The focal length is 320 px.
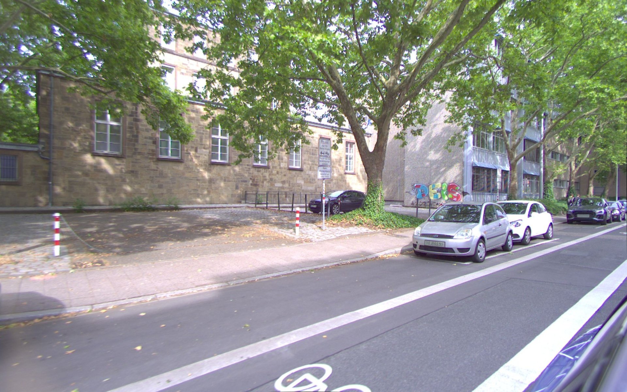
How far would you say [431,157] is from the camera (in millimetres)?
30016

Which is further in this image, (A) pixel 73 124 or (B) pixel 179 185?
(B) pixel 179 185

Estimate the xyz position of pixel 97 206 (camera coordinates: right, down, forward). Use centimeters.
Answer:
(-1176, 76, 1800)

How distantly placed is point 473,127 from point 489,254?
72.1 ft

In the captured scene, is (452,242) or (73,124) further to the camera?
(73,124)

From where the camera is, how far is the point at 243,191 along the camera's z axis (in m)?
25.5

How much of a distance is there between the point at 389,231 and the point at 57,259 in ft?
31.9

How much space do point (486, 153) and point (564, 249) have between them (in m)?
21.9

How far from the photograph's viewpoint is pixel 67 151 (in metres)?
18.4

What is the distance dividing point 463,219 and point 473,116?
695 inches

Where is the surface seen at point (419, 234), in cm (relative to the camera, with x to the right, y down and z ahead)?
(284, 103, 836)

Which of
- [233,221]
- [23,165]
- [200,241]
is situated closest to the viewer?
[200,241]

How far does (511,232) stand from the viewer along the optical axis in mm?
9438

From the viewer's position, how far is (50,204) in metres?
17.8

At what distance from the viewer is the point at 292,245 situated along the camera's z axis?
30.3ft

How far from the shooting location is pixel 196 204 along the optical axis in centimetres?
2150

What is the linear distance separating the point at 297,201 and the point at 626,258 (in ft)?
75.0

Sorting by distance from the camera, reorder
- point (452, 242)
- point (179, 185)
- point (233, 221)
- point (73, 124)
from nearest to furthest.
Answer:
point (452, 242), point (233, 221), point (73, 124), point (179, 185)

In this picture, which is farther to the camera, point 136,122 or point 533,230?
point 136,122

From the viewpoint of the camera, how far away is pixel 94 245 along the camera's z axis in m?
8.12

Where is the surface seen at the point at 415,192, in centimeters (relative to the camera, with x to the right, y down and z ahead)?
(1023, 5, 3133)

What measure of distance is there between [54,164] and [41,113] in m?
2.67

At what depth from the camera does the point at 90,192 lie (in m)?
19.2
